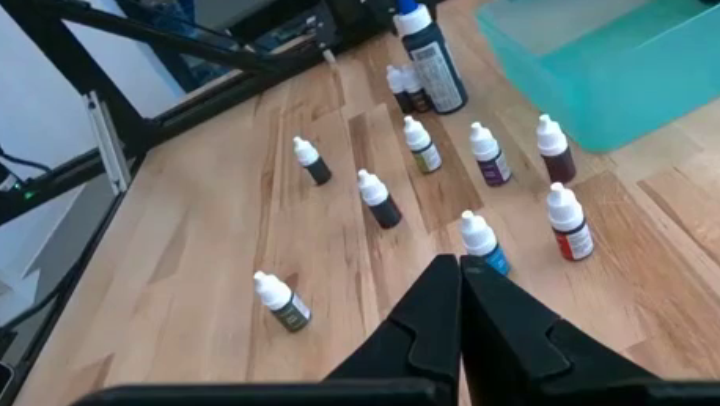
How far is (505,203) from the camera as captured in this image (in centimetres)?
33.9

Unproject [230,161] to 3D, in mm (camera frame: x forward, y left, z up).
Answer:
(621, 151, 50)

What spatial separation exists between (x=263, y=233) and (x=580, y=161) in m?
0.272

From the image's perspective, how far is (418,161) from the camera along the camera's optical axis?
15.97 inches

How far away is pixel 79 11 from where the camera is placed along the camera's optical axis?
68.4 cm

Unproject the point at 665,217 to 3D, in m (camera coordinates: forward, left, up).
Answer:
(0.268, -0.171, -0.009)

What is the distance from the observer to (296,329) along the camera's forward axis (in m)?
0.344

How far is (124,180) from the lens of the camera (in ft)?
2.363

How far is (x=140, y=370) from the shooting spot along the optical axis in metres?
0.396

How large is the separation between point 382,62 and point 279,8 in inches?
14.74

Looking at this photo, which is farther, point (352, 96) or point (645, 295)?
point (352, 96)

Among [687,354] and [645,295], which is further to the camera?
[645,295]

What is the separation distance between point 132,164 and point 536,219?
652mm

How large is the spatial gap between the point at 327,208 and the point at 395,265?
113 millimetres

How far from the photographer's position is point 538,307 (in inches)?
2.98

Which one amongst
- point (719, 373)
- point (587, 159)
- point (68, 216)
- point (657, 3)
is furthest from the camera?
point (68, 216)

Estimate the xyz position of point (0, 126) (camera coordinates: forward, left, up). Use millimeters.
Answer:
(2406, 1579, 341)

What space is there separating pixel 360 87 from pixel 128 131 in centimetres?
38.5

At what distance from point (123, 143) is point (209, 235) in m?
0.372

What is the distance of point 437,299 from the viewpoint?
0.080m

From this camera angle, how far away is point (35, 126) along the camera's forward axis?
2522mm

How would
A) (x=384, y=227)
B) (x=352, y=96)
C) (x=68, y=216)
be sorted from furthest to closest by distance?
1. (x=68, y=216)
2. (x=352, y=96)
3. (x=384, y=227)
